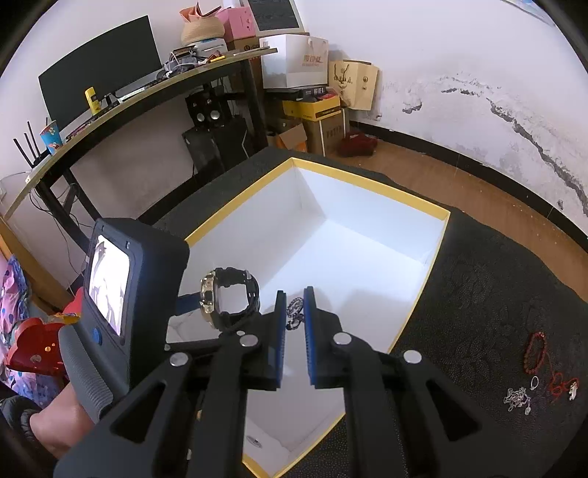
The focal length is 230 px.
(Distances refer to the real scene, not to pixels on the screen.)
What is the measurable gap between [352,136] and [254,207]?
1.33 m

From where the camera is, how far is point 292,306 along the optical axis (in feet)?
0.96

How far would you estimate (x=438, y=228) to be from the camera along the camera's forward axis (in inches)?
9.14

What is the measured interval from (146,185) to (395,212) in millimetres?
1355

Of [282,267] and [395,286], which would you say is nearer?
[395,286]

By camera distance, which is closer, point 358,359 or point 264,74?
point 358,359

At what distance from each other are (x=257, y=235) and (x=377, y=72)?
1.50 m

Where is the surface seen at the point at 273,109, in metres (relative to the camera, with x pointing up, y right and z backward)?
(0.855, -0.143, -1.280)

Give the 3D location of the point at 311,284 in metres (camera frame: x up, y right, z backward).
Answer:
(-0.060, 0.022, -0.312)

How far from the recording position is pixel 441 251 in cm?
30.9

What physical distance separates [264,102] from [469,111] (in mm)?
1287

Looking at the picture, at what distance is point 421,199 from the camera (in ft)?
0.76

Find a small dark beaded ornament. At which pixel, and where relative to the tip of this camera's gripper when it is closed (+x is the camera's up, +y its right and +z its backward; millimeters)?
(294,311), offset (-56, -2, -159)

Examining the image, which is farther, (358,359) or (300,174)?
(300,174)

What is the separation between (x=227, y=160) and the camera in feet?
3.45

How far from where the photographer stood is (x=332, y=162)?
54.0cm

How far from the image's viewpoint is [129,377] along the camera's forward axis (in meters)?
0.08

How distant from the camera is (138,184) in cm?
106.6
